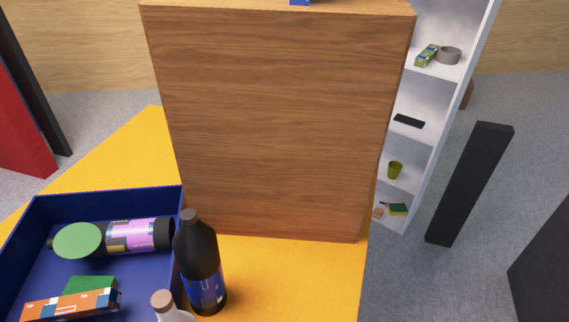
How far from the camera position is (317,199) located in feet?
2.760

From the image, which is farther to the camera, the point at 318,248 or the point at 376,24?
the point at 318,248

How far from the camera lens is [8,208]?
6.511ft

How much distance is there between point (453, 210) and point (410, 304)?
50.6 centimetres

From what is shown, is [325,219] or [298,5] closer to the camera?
[298,5]

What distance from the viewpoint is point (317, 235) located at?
933mm

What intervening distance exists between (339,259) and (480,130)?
35.49 inches

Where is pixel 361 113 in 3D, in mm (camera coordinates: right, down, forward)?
(156, -98, 674)

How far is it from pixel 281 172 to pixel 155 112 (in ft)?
3.006

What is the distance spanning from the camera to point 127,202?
95.3 centimetres

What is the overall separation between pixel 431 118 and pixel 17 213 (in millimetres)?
1724

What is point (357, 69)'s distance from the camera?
616 millimetres

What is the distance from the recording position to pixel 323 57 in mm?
606

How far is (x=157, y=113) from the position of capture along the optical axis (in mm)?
1466

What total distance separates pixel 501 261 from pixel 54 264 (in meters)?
2.000

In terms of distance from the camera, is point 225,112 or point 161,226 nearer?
point 225,112

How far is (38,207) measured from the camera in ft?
2.974

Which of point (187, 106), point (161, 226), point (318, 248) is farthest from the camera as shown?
point (318, 248)

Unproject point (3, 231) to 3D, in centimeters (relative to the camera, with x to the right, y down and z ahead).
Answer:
(-81.0, 20.4, 95.4)

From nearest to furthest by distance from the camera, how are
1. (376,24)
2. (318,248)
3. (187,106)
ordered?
(376,24) < (187,106) < (318,248)

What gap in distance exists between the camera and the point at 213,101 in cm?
68.2

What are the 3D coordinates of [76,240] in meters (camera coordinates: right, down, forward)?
(-0.511, 0.195, 0.813)

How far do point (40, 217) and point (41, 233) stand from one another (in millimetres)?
46
